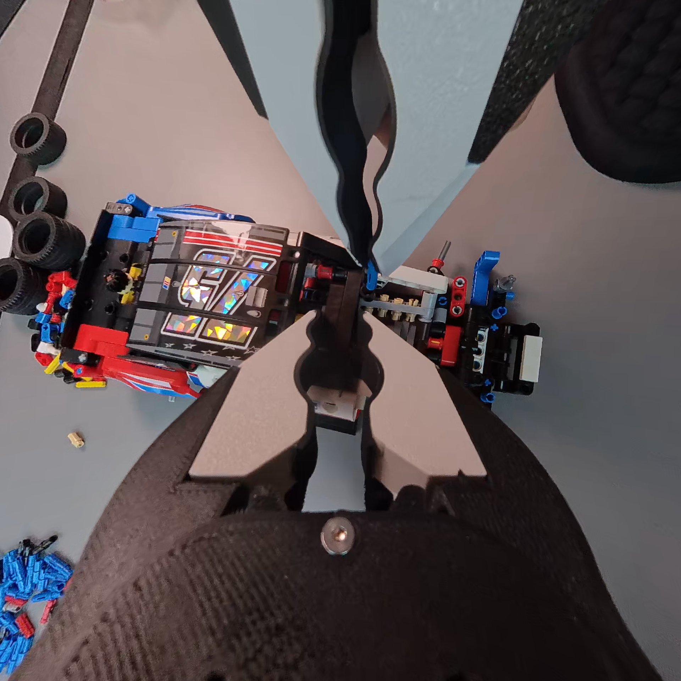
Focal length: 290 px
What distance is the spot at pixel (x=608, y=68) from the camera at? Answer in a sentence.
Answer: Looking through the camera, the spot at pixel (x=608, y=68) is about 173 millimeters away.
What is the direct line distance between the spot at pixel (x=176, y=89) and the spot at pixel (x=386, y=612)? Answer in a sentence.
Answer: Going straight from the spot at pixel (x=176, y=89) to the spot at pixel (x=386, y=612) covers 367 millimeters.
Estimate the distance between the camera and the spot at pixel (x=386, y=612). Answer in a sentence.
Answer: Along the camera's viewing axis, the spot at pixel (x=386, y=612) is 42 millimeters out.
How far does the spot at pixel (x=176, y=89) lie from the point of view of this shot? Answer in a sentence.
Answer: The estimated depth of the spot at pixel (x=176, y=89) from the camera is 252 millimeters.
